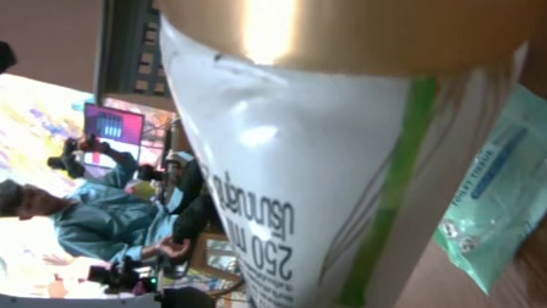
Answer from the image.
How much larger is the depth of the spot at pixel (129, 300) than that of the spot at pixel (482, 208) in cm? About 26.4 cm.
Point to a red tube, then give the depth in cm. No red tube in view, so I can't say.
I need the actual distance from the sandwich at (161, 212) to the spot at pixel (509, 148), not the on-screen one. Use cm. I can't find the sandwich in this picture.
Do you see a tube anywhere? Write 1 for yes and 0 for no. 1
